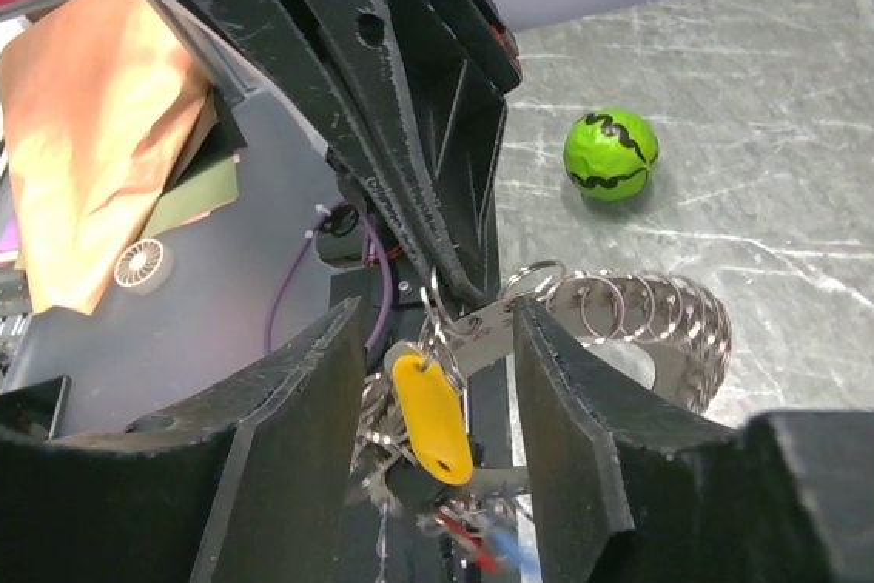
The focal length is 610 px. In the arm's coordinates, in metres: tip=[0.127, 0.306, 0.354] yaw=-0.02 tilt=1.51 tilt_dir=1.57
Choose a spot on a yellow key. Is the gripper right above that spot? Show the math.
Yellow key: pixel (427, 398)
Spot straight below the gripper: (468, 361)
Gap right in the image ≈ -0.013 m
Gap up in the image ≈ -0.008 m
Image right, in the arm's axes = (cos(yaw), sin(yaw)) = (cos(-0.02), sin(-0.02)) = (1.000, -0.020)
Image up, in the arm's axes = (-sin(yaw), cos(yaw)) = (0.020, 1.000)
Move = gap right × image right + gap up × image up = -0.013 × (1.000, -0.020) + (-0.008) × (0.020, 1.000) = (-0.013, -0.008) m
Goal = tip + move = (0.127, 0.306) + (-0.013, -0.008) = (0.114, 0.298) m
Distance to move = √((-0.013)² + (-0.008)²) = 0.015 m
Lined up (within 0.02 m)? 0.015 < 0.02, so yes
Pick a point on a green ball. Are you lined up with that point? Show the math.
Green ball: pixel (612, 145)
Spot straight below the gripper: (468, 361)
Gap right in the image ≈ 0.065 m
Gap up in the image ≈ 0.288 m
Image right, in the arm's axes = (cos(yaw), sin(yaw)) = (cos(-0.02), sin(-0.02)) = (1.000, -0.020)
Image up, in the arm's axes = (-sin(yaw), cos(yaw)) = (0.020, 1.000)
Move = gap right × image right + gap up × image up = 0.065 × (1.000, -0.020) + 0.288 × (0.020, 1.000) = (0.071, 0.287) m
Goal = tip + move = (0.127, 0.306) + (0.071, 0.287) = (0.198, 0.593) m
Distance to move = √(0.071² + 0.287²) = 0.296 m
Lined up (within 0.02 m)? 0.296 ≥ 0.02, so no
